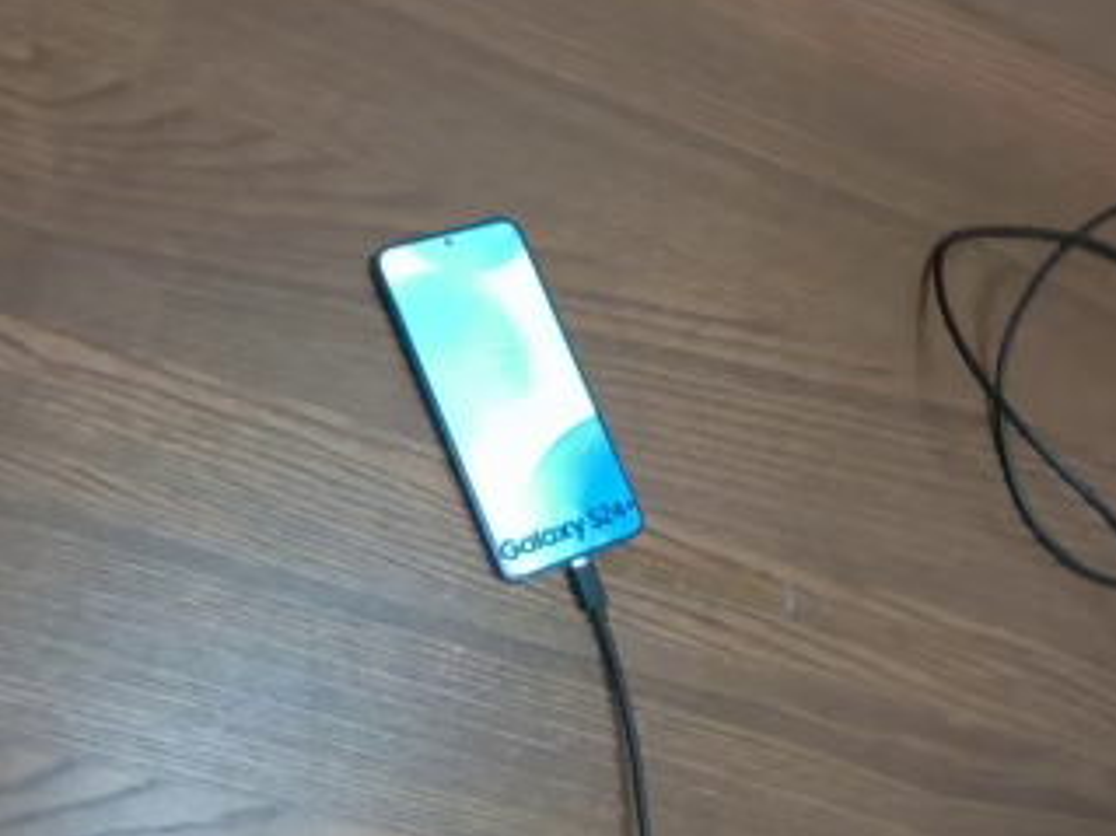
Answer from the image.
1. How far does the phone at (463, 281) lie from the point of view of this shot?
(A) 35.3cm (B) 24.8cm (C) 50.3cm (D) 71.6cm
C
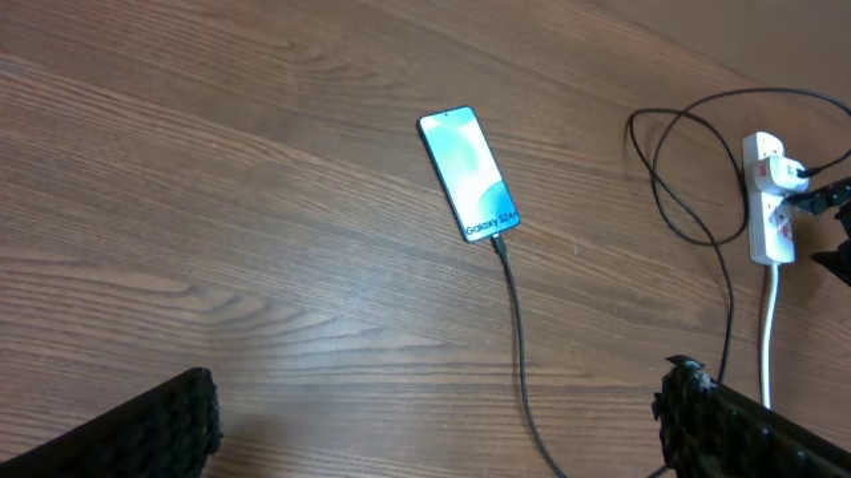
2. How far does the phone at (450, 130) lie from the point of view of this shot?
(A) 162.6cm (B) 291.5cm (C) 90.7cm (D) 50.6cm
D
